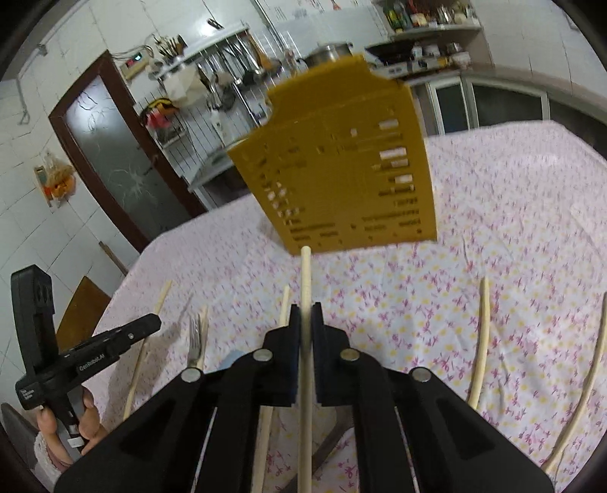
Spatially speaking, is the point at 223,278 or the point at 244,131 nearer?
the point at 223,278

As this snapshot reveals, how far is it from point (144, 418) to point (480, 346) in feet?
0.55

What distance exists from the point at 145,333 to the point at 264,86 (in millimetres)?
1382

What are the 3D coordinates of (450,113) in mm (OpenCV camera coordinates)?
(801, -743, 932)

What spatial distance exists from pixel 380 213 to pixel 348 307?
0.262ft

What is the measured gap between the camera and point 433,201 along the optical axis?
0.16 meters

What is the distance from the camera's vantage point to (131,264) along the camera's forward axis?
1485mm

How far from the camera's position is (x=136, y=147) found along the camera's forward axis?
1.08 metres

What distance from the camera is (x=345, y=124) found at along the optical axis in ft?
0.46

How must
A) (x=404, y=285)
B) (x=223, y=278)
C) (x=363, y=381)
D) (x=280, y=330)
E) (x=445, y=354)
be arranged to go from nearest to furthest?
(x=363, y=381) < (x=280, y=330) < (x=445, y=354) < (x=404, y=285) < (x=223, y=278)

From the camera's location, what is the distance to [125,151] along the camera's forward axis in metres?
1.07

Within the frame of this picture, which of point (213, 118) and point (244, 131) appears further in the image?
point (244, 131)

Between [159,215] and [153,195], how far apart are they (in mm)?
155

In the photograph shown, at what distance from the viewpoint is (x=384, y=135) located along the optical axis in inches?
5.43

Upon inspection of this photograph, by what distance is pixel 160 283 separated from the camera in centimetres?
35.1

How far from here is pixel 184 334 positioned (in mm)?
232

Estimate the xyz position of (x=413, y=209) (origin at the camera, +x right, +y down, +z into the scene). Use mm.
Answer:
(87, -32, 170)

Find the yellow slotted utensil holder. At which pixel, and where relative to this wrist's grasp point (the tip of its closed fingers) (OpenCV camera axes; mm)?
(342,167), offset (27, -97, 36)
